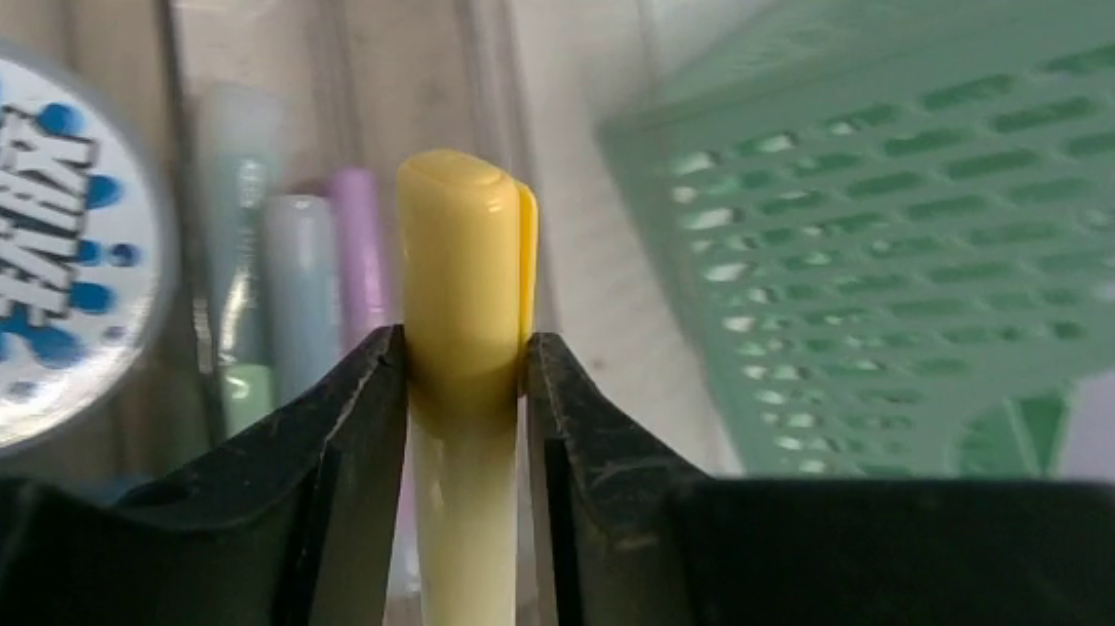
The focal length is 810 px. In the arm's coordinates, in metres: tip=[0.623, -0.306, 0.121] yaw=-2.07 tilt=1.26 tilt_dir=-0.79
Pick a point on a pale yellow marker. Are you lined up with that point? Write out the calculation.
Pale yellow marker: at (467, 218)
Going straight down, the gripper lands at: (466, 349)
Error right in the image ≈ -0.020 m
Error up in the image ≈ 0.015 m
Image right, in the arm's axes = (cos(yaw), sin(yaw)) = (cos(-2.07), sin(-2.07)) = (-0.479, -0.878)
Image up, in the arm's axes = (-sin(yaw), cos(yaw)) = (0.878, -0.479)
Move = error right × image right + error up × image up = -0.020 × (-0.479, -0.878) + 0.015 × (0.878, -0.479) = (0.023, 0.010) m
Goal = tip + move = (0.623, -0.306) + (0.023, 0.010) = (0.646, -0.296) m
Distance to move = √(0.023² + 0.010²) = 0.025 m
Lined up (within 0.02 m)? 0.025 ≥ 0.02, so no
